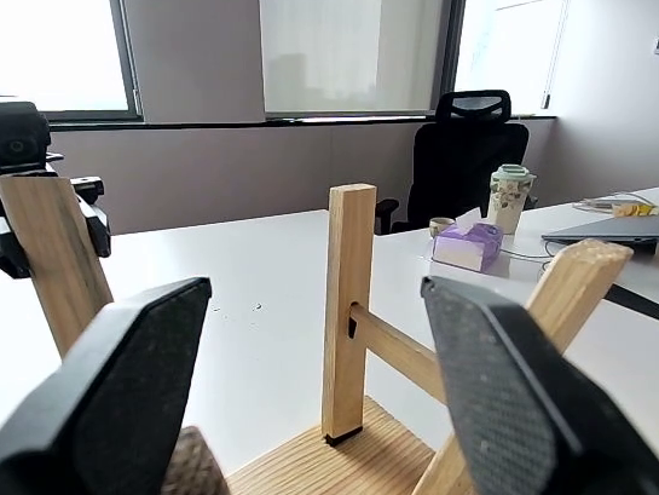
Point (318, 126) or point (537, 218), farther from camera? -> point (318, 126)
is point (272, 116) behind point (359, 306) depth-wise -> Yes
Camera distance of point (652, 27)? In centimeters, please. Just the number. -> 184.4
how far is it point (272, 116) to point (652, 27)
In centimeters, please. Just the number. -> 192.3
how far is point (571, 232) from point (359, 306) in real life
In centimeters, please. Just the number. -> 77.0
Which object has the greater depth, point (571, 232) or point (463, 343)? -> point (571, 232)
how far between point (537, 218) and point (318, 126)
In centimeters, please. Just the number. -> 95.1
